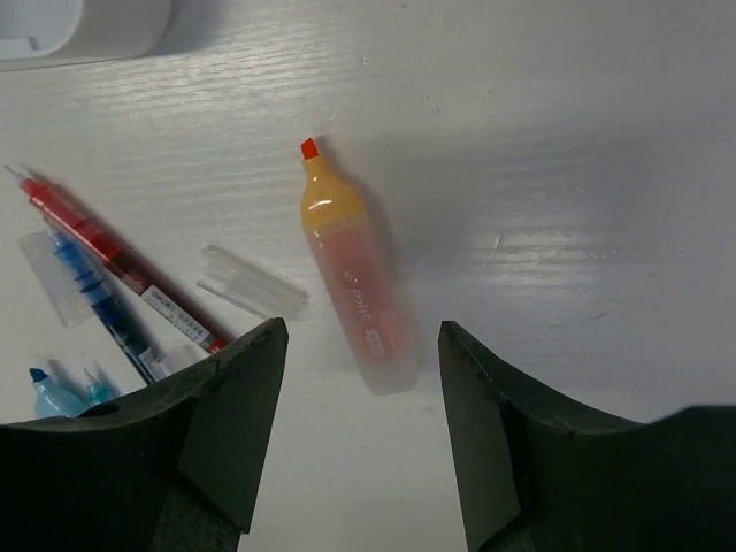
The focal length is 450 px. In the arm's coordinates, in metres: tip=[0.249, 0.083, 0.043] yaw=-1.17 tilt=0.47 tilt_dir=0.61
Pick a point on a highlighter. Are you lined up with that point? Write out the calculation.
Highlighter: at (349, 253)
Spot straight below the gripper: (369, 298)
Offset right in the picture: about -0.006 m
Offset up in the picture: about 0.019 m
Picture right, in the arm's axes = (cos(yaw), sin(yaw)) = (cos(-1.17), sin(-1.17)) = (0.390, -0.921)
Picture up, in the arm's axes = (-sin(yaw), cos(yaw)) = (0.921, 0.390)
Move = offset right * picture right + offset up * picture up = -0.006 * (0.390, -0.921) + 0.019 * (0.921, 0.390) = (0.015, 0.013) m
New position = tip + move = (0.249, 0.083) + (0.015, 0.013) = (0.264, 0.096) m
Length of the move = sqrt(0.015^2 + 0.013^2) = 0.01985 m
Lined up (within 0.02 m)? 0.01985 < 0.02, so yes
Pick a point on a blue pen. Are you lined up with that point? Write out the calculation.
Blue pen: at (108, 307)
Spot straight below the gripper: (369, 298)
Offset right in the picture: about -0.108 m
Offset up in the picture: about -0.010 m
Picture right, in the arm's axes = (cos(yaw), sin(yaw)) = (cos(-1.17), sin(-1.17)) = (0.390, -0.921)
Picture up, in the arm's axes = (-sin(yaw), cos(yaw)) = (0.921, 0.390)
Move = offset right * picture right + offset up * picture up = -0.108 * (0.390, -0.921) + (-0.010) * (0.921, 0.390) = (-0.051, 0.096) m
New position = tip + move = (0.249, 0.083) + (-0.051, 0.096) = (0.198, 0.179) m
Length of the move = sqrt((-0.051)^2 + 0.096^2) = 0.109 m
Lined up (within 0.02 m)? 0.109 >= 0.02, so no
